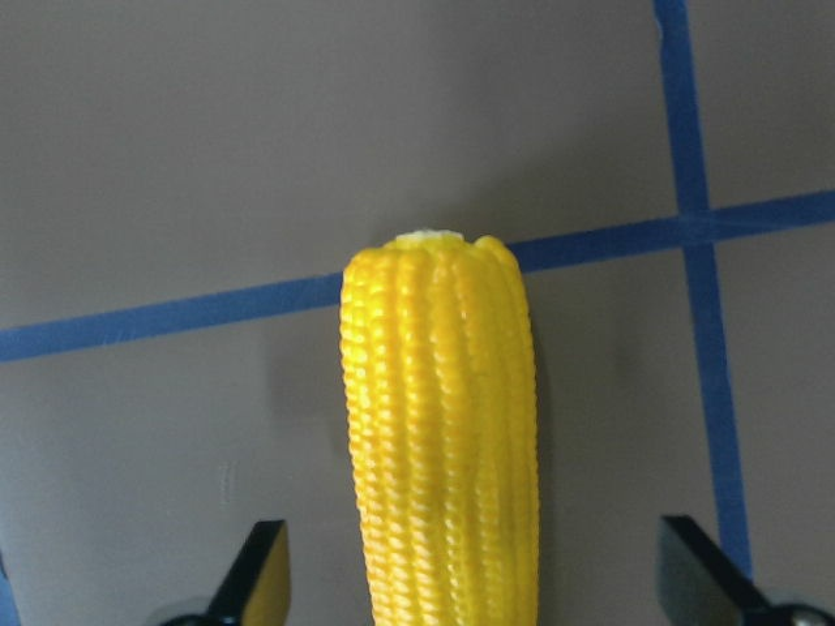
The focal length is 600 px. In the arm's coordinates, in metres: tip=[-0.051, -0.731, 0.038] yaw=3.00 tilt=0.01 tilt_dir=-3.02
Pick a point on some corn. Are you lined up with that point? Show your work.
Corn: pixel (436, 346)
Where the gripper would land: (467, 531)
Offset right in the picture: about -0.008 m
Offset up in the picture: about 0.052 m
Picture right, in the arm's axes = (cos(yaw), sin(yaw)) = (cos(3.00), sin(3.00)) = (-0.990, 0.141)
Picture up, in the arm's axes = (-sin(yaw), cos(yaw)) = (-0.141, -0.990)
Move = offset right * picture right + offset up * picture up = -0.008 * (-0.990, 0.141) + 0.052 * (-0.141, -0.990) = (0.001, -0.053) m
Goal = tip + move = (-0.051, -0.731) + (0.001, -0.053) = (-0.050, -0.784) m
Length of the move = sqrt(0.001^2 + (-0.053)^2) = 0.053 m
Lined up (within 0.02 m)? 0.053 >= 0.02, so no
